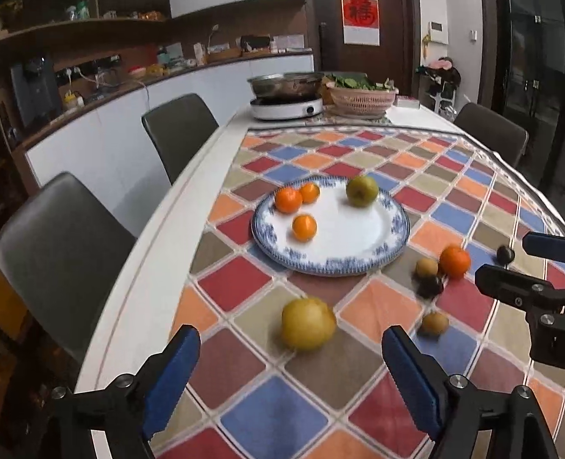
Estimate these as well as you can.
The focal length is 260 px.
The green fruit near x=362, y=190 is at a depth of 14in.
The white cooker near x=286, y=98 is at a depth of 30in.
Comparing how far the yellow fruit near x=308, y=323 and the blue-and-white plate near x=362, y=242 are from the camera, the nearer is the yellow fruit.
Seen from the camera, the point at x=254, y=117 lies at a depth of 34in.
